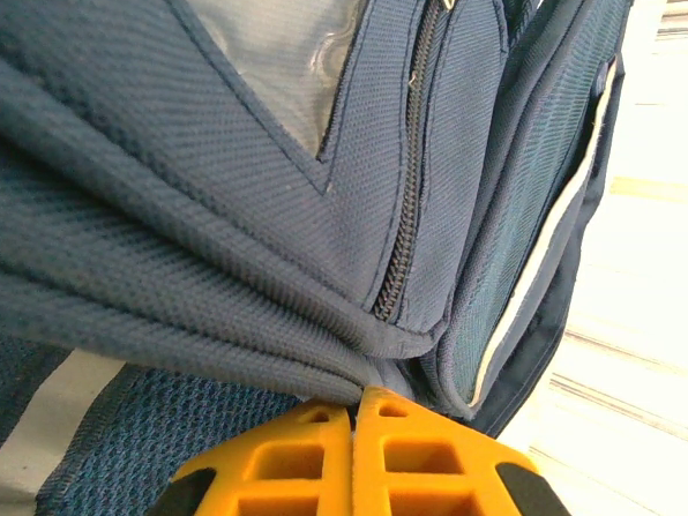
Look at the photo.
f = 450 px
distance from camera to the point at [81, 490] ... 8.8 centimeters
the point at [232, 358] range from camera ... 6.5 centimeters
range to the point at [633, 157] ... 62.5 centimeters
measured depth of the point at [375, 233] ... 9.9 centimeters
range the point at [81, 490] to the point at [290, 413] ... 4.5 centimeters
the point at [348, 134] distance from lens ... 9.1 centimeters
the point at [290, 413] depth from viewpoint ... 8.1 centimeters
